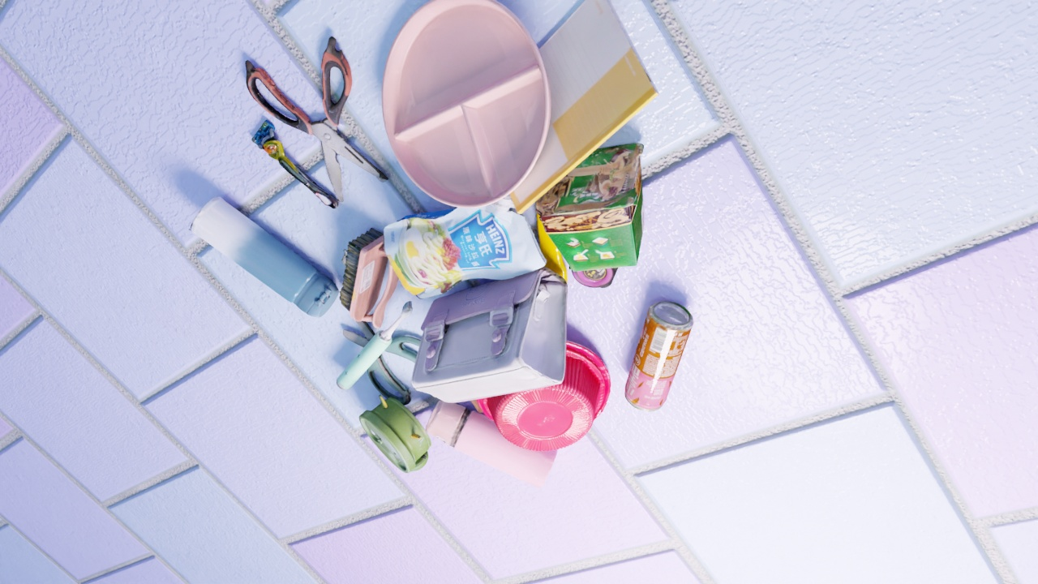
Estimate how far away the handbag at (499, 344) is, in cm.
95.2
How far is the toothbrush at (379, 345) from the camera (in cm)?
110.1
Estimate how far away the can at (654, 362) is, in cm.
96.0
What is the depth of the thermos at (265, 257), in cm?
107.0
